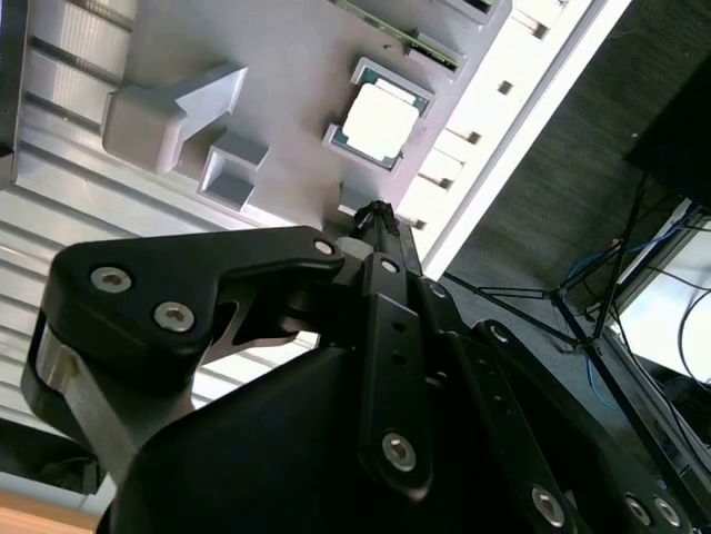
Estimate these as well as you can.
Query: Would you say the spot at x=638, y=141 or the spot at x=479, y=121 is farther from the camera?
Result: The spot at x=638, y=141.
Query: What distance is the cpu at pixel x=378, y=121 from the camera at?
Result: 300 millimetres.
Query: Give the depth of the spot at x=619, y=45 relative to the camera.
Result: 1024 millimetres.
